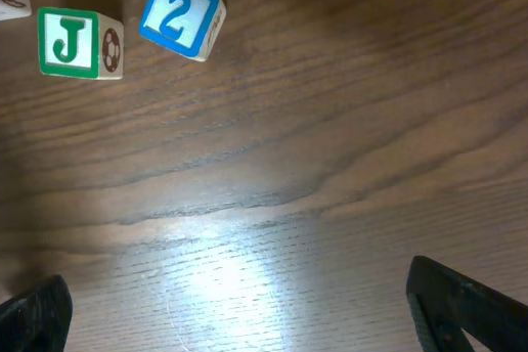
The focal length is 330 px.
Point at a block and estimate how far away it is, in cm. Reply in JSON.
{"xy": [80, 35], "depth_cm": 15.3}
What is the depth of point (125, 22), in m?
0.179
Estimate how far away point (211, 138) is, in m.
0.192
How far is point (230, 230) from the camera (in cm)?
20.7
